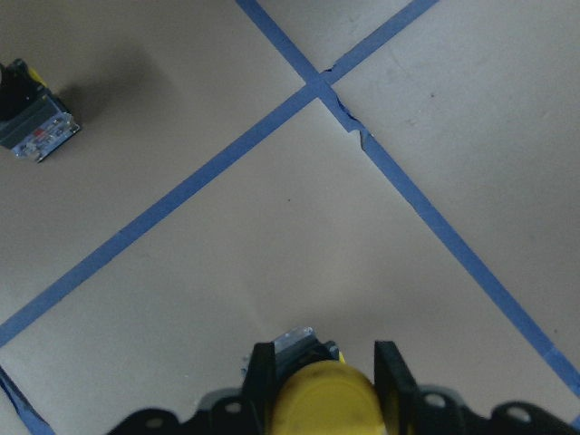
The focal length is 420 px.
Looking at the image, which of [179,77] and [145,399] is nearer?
[145,399]

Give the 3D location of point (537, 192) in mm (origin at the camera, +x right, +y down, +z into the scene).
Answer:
(144, -15, 246)

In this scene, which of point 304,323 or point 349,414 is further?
point 304,323

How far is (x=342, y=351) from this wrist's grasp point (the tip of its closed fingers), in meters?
0.08

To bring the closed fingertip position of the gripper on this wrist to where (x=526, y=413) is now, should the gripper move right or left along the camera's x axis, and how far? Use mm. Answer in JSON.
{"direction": "right", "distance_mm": 45}

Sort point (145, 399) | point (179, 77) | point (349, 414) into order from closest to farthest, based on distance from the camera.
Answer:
point (349, 414)
point (145, 399)
point (179, 77)

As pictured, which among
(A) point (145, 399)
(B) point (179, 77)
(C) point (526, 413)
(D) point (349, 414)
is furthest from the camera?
(B) point (179, 77)

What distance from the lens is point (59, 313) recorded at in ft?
0.77

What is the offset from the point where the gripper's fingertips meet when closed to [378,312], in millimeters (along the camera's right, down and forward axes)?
(37, -5, 75)

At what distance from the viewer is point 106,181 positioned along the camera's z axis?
9.66 inches

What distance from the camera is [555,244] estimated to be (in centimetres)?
24.2

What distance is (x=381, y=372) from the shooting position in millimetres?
144

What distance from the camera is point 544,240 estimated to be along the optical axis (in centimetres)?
24.2

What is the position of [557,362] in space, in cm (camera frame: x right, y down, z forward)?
(14.7, 8.1, 23.2)

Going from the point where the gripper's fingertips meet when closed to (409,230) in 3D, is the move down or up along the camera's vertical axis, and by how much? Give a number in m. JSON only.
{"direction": "up", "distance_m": 0.050}

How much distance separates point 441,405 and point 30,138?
23.4 cm

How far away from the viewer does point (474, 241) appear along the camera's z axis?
242 mm

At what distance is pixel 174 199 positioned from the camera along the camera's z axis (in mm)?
244

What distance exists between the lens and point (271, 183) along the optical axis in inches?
9.67

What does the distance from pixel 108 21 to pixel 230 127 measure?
103 millimetres

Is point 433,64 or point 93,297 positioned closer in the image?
point 93,297

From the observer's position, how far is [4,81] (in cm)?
20.2

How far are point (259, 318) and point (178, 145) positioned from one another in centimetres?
11.1

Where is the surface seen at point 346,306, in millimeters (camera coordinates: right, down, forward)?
(31, 50, 236)

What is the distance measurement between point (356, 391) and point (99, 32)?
9.89 inches

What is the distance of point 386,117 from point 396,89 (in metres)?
0.02
